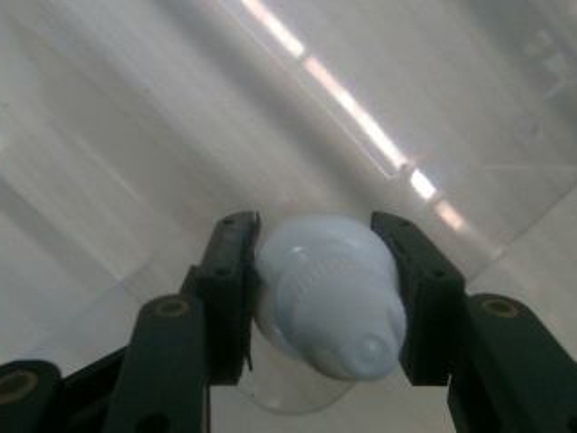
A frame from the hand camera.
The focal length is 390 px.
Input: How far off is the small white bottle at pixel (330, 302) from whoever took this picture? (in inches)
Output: That's 2.5 in.
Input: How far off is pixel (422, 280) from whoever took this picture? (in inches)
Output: That's 2.9 in.
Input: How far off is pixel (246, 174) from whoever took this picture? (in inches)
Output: That's 5.6 in.
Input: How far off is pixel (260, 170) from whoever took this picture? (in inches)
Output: That's 5.6 in.
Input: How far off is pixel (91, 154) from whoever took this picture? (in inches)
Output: That's 5.5 in.
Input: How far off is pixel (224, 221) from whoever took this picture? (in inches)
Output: That's 4.1 in.
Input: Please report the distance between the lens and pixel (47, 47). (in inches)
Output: 5.2 in or so.
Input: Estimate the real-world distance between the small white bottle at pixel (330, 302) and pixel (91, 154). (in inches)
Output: I'd say 4.6 in.
